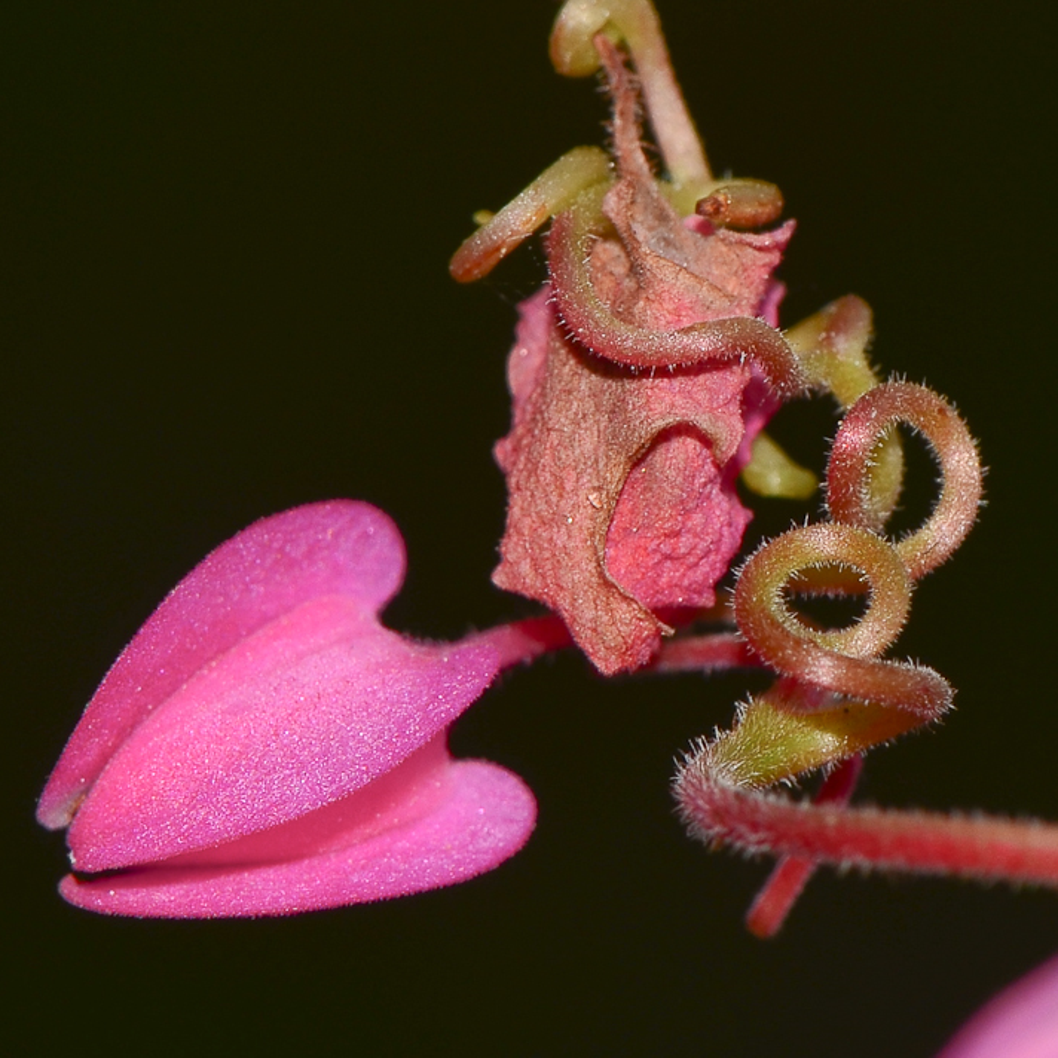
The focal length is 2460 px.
Lengthwise, the pink petal seen at (342, 849) comes in at around 11 mm.
The segment joining the pink petal seen at (342, 849) and the pink flower seen at (287, 737) has a length of 3 mm.
A ruler laid along the pink flower seen at (287, 737) would read about 13 mm.
The breadth of the pink flower seen at (287, 737) is about 9 mm.
The camera sees the pink flower seen at (287, 737) at a depth of 56 mm.
